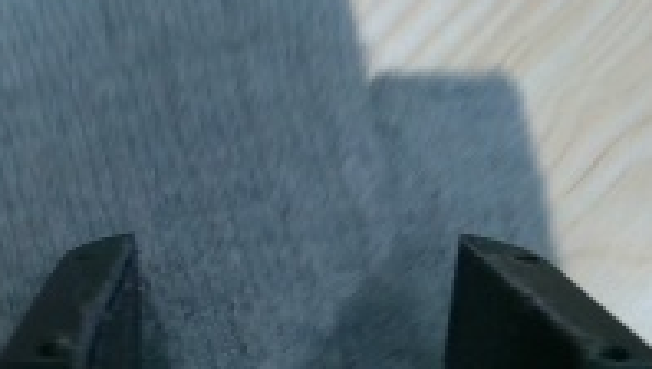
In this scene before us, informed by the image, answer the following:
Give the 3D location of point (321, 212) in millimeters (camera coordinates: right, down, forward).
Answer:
(-1, 5, 113)

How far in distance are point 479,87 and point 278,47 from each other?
1.60 inches

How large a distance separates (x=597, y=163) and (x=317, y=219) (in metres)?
0.061

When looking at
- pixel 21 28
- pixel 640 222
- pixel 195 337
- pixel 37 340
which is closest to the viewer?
pixel 37 340

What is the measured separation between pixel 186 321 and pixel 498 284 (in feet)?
0.140

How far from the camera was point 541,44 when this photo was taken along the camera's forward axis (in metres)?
0.153

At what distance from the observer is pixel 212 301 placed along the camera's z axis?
0.101 meters

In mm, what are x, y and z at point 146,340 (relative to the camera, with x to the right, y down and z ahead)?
(-25, 22, 97)

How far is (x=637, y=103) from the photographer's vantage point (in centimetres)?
15.0

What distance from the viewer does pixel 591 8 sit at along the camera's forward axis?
158 millimetres

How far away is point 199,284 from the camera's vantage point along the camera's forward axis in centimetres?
10.2

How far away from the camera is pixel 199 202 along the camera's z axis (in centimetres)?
10.6

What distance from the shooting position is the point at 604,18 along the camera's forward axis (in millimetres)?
158

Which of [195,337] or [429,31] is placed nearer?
[195,337]

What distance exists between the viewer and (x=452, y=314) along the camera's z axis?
0.327 feet

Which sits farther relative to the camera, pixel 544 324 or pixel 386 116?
pixel 386 116

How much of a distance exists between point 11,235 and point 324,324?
1.89 inches

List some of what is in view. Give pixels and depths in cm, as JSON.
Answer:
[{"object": "grey fingerless glove", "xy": [195, 133], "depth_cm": 11.2}]
